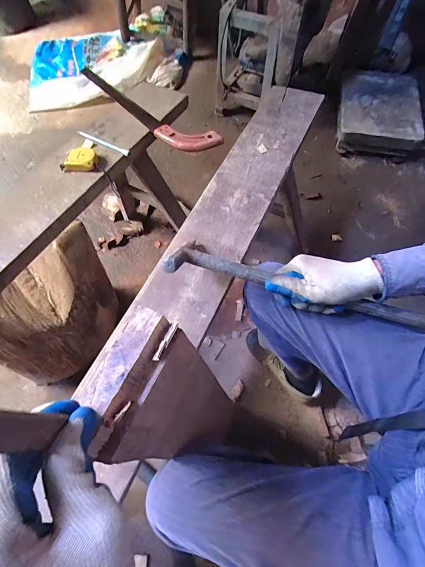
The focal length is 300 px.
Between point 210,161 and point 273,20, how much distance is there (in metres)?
0.496

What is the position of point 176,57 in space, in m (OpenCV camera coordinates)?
(-0.188, -1.168, 1.540)

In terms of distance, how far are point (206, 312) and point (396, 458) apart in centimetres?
32.3

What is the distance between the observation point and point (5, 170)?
52.34 inches

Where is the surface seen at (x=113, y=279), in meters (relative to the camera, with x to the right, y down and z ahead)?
(-0.353, -0.015, 1.066)

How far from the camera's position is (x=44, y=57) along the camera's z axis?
1589 mm

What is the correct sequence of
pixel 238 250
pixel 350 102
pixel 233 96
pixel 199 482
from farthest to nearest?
pixel 233 96, pixel 350 102, pixel 238 250, pixel 199 482

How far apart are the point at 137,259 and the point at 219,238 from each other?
63.1 centimetres

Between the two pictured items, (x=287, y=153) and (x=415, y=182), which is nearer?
(x=287, y=153)

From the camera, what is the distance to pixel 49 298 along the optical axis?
723 mm

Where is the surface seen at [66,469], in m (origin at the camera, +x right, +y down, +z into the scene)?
(-0.076, 0.097, 0.155)

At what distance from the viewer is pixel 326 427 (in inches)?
32.05

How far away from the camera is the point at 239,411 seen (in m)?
0.840

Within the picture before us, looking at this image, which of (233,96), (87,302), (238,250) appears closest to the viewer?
(238,250)

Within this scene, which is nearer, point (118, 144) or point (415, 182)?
point (118, 144)

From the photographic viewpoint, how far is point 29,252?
1.830 ft

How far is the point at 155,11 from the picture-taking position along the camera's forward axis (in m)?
1.536

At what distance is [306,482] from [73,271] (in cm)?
60.1

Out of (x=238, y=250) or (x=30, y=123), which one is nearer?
(x=238, y=250)

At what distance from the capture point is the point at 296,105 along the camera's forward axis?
694 millimetres

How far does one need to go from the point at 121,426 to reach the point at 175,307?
0.259 metres

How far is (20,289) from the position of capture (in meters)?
0.726

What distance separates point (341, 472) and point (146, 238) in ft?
3.117
